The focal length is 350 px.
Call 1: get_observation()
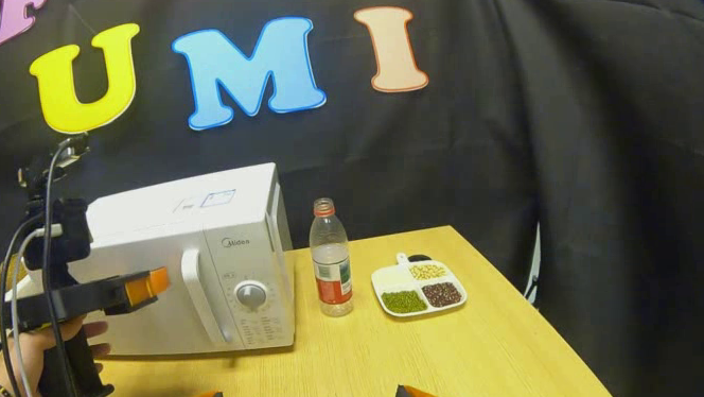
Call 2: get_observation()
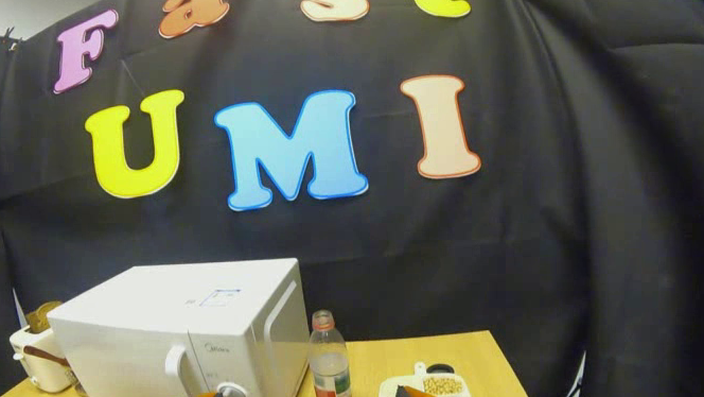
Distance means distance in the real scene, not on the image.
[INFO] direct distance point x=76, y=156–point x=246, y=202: 57.5 centimetres
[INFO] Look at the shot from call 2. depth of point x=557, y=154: 71.7 centimetres
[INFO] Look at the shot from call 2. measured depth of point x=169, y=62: 76.1 centimetres
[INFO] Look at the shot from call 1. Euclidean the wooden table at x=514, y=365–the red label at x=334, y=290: 30.7 centimetres
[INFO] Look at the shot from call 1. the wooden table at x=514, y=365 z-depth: 37.6 centimetres
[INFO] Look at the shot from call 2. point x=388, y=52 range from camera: 77.3 centimetres
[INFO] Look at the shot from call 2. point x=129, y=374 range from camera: 35.4 centimetres
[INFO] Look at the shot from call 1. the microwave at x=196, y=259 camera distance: 36.8 centimetres
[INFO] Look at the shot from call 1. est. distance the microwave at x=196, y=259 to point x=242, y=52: 59.9 centimetres
